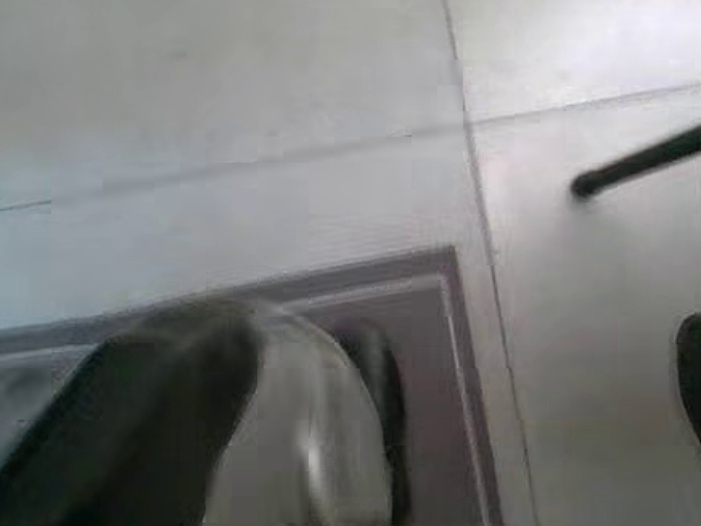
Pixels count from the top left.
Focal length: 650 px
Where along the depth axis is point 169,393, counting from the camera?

7.3 centimeters.

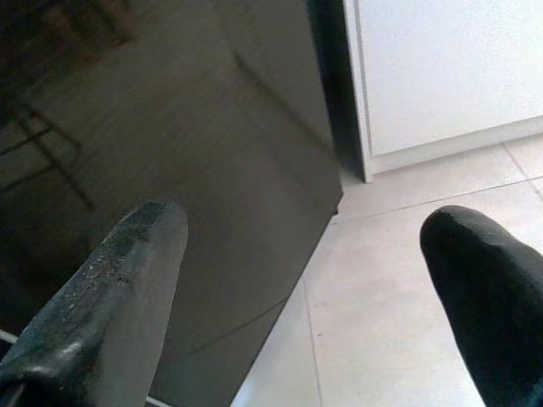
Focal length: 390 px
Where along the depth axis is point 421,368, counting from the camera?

68.3 centimeters.

